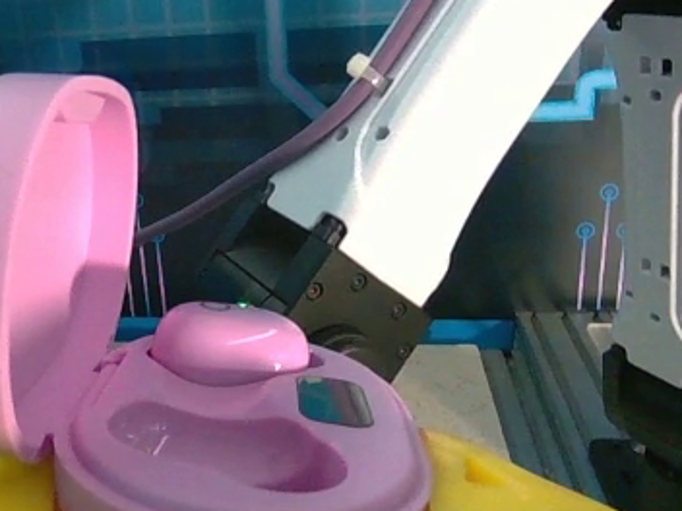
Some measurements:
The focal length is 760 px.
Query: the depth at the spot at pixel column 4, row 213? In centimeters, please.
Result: 5.8 centimeters.
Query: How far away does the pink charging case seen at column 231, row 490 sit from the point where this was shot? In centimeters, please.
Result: 6.5 centimeters.
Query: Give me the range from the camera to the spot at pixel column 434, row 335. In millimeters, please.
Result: That's 788 millimeters.
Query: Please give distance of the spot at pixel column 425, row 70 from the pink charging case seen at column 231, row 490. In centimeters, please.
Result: approx 21.9 centimeters
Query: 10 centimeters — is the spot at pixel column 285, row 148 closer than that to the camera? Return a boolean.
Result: false
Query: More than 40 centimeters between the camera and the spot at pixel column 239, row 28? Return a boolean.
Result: true
